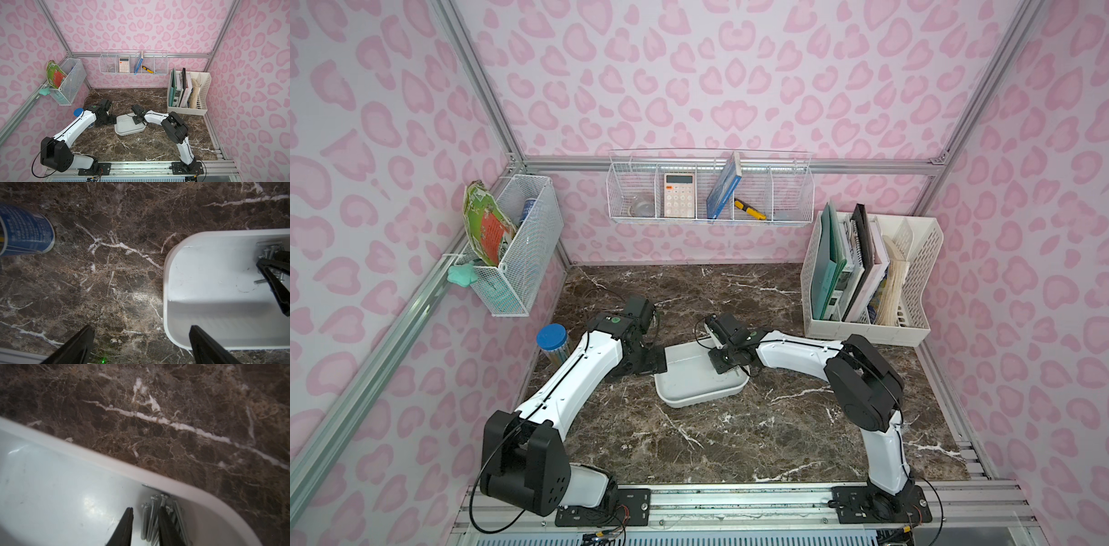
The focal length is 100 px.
> displacement to the screws near (151, 514), fingertip origin, gripper axes
In meters, please. Tell me briefly.
0.007 meters right, 0.012 meters down and 0.007 meters forward to get there.
